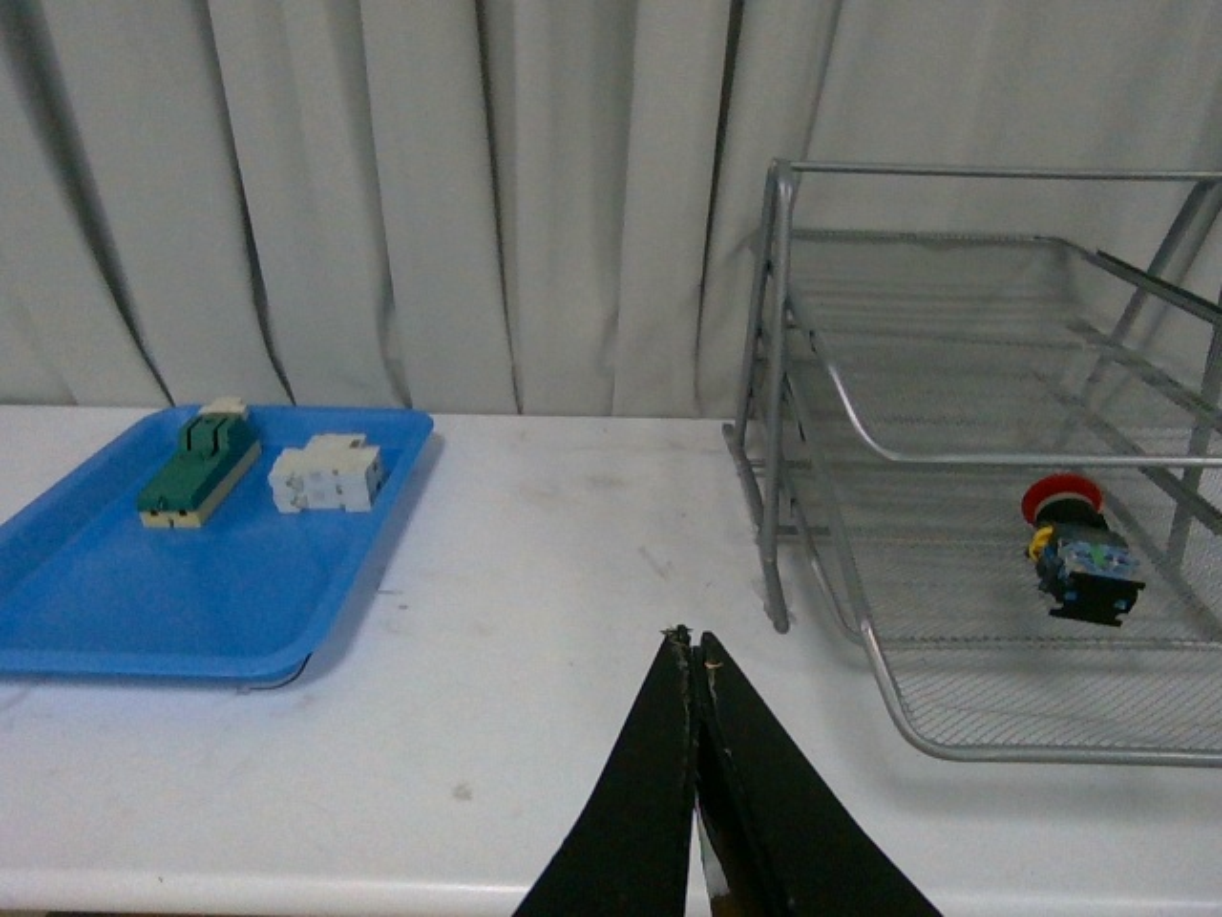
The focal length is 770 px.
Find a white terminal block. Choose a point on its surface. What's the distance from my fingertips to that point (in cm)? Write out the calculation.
Where the fingertips would meet: pixel (677, 630), depth: about 10.2 cm
White terminal block: pixel (325, 476), depth: about 58.0 cm
Ahead = object depth - fingertip depth = 58.0 - 10.2 = 47.8 cm
Right of the fingertips: about -22.6 cm
Down from the fingertips: about -1.6 cm
Straight-line distance = sqrt(ahead^2 + right^2 + down^2) = sqrt(47.8^2 + (-22.6)^2 + (-1.6)^2) = 52.9 cm
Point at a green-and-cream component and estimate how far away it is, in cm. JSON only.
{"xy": [193, 465], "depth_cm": 60.1}
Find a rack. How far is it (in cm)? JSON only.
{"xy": [774, 480], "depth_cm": 49.7}
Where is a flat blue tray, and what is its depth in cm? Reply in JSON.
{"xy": [117, 591], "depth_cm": 50.9}
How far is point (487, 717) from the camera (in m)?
0.421
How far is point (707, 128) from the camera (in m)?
0.572
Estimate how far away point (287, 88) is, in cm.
56.6
